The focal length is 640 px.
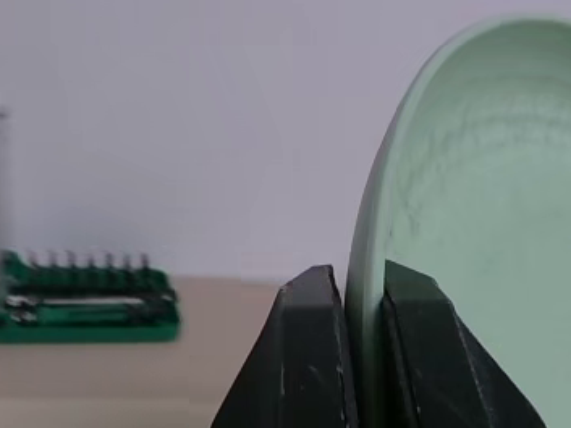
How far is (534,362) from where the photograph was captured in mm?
134

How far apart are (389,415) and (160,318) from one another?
1.641 ft

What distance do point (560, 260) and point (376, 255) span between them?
0.09m

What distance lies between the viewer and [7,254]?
586 millimetres

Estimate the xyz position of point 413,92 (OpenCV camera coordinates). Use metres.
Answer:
(0.026, -0.024, 0.128)

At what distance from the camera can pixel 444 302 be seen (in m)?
0.08

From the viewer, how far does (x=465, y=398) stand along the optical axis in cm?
6.6

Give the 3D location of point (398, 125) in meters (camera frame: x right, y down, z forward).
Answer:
(0.021, -0.016, 0.118)

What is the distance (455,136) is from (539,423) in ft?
0.29

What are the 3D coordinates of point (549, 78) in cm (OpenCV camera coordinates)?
(7.0, -3.6, 16.8)

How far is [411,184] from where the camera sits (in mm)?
131

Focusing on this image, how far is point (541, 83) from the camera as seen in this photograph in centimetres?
16.6

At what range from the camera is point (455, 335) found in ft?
0.24

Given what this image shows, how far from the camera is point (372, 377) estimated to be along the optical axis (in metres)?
0.07

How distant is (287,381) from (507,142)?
10.9 cm

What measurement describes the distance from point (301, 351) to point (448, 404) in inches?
0.65

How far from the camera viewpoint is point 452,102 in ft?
0.47
